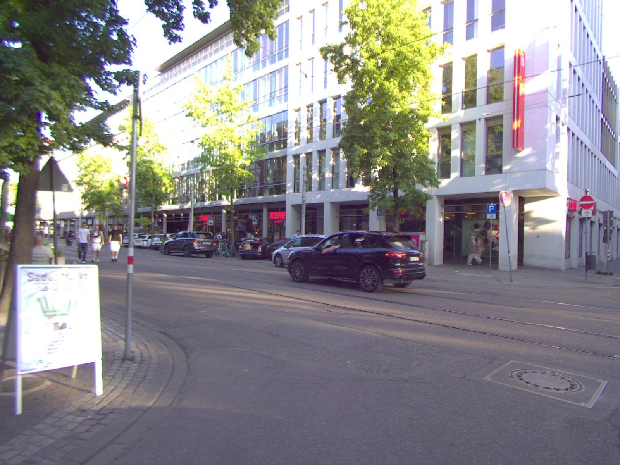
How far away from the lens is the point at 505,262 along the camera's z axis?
18340mm

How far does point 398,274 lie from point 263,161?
79.1 ft

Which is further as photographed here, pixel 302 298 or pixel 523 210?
pixel 523 210

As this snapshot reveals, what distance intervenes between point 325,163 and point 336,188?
6.69 feet

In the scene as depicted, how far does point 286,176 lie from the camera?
1173 inches

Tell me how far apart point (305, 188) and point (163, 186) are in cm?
1949

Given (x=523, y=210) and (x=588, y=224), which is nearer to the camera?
(x=523, y=210)

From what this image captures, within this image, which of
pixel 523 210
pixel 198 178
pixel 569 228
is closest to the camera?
pixel 523 210

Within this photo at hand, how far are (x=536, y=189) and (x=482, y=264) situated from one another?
444cm

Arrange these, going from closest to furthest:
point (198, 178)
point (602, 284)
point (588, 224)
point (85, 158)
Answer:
1. point (602, 284)
2. point (588, 224)
3. point (198, 178)
4. point (85, 158)

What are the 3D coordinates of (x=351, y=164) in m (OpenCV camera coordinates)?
(1.94, -3.02, 17.69)

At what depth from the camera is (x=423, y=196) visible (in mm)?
17719

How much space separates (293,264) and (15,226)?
736 cm

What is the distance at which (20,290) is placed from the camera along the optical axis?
336 cm

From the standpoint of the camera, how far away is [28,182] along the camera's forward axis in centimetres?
743

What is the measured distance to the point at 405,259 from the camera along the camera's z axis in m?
10.3

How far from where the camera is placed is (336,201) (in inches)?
1078

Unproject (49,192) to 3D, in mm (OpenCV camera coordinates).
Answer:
(-5513, -823, 8351)

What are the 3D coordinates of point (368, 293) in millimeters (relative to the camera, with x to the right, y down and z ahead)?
(1573, 1574, 10129)

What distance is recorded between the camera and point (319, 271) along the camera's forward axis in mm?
12054

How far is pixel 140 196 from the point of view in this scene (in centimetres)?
3912

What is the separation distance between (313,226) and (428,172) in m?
15.2
